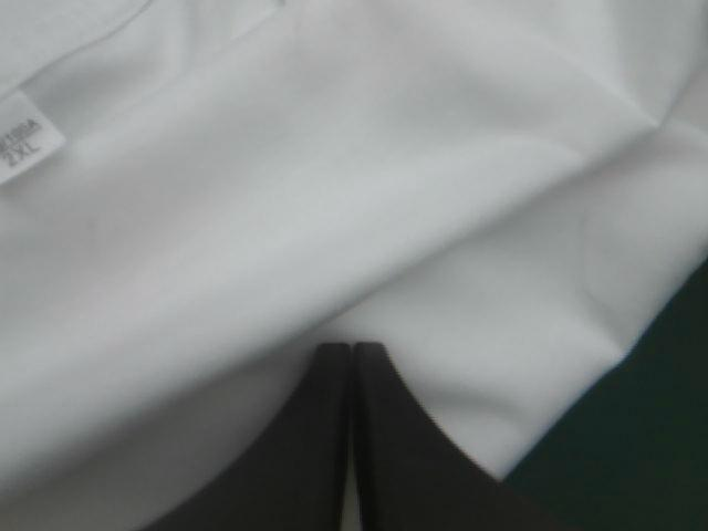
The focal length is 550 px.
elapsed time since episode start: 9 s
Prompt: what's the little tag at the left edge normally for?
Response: showing the garment's size

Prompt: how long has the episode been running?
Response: The episode has been running for 9 s.

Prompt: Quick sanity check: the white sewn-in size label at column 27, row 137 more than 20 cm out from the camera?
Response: no

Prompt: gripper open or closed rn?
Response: closed, tips together

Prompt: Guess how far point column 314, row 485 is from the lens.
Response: 6.7 cm

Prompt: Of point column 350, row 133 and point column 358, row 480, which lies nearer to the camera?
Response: point column 358, row 480

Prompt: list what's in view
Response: white fabric, small tag, dark gripper tips, dark green surface

